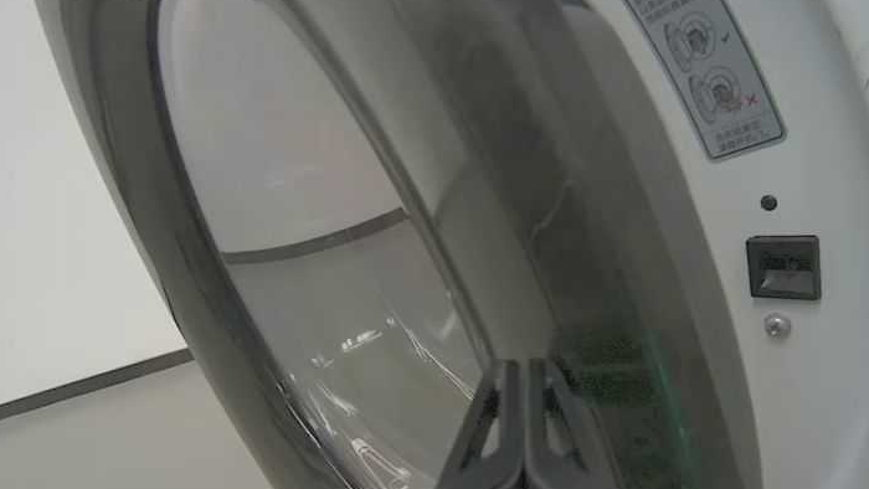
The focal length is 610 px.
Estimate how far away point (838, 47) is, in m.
0.141
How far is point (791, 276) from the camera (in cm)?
18.5
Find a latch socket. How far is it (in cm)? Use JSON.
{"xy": [783, 268], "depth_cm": 18.5}
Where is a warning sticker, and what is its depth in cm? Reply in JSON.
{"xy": [690, 17], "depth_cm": 16.8}
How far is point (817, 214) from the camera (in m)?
0.171
